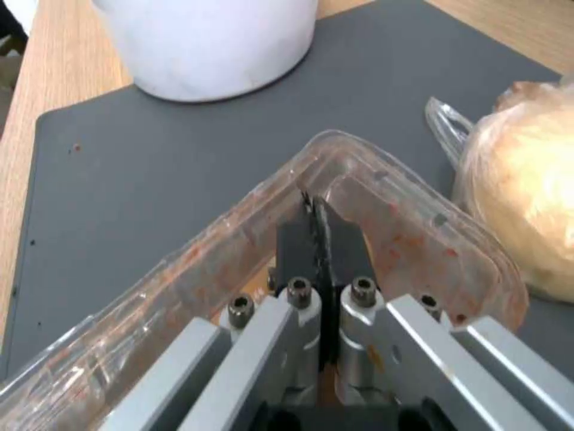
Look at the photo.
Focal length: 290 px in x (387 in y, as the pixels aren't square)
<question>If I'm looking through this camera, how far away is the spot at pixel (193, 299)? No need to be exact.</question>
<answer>14 cm</answer>
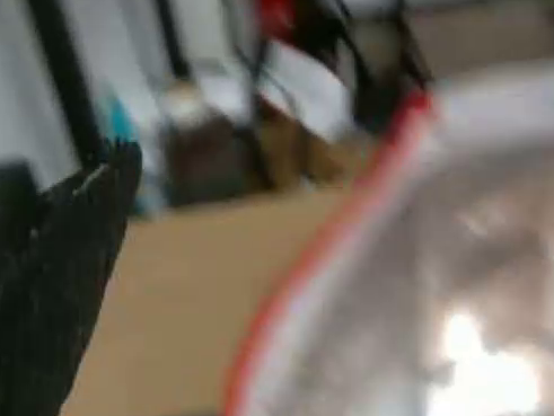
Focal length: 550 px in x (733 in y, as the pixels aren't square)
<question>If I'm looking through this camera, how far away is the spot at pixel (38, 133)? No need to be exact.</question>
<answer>92 cm</answer>
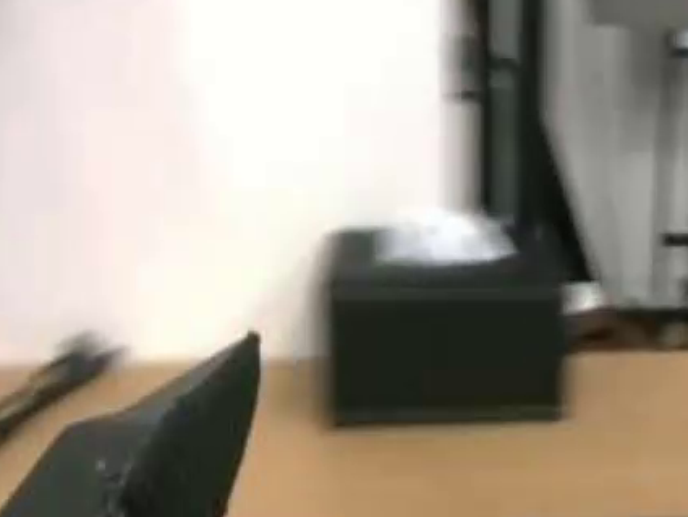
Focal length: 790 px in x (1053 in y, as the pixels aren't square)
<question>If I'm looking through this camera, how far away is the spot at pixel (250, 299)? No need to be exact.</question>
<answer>76 cm</answer>
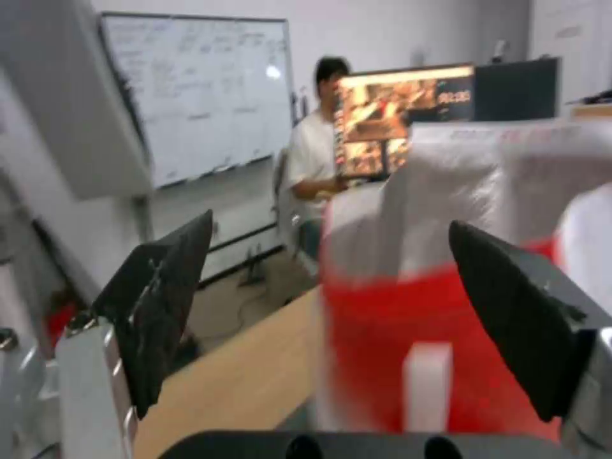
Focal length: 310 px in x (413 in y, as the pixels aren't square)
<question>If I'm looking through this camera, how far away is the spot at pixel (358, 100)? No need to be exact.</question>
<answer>144 cm</answer>
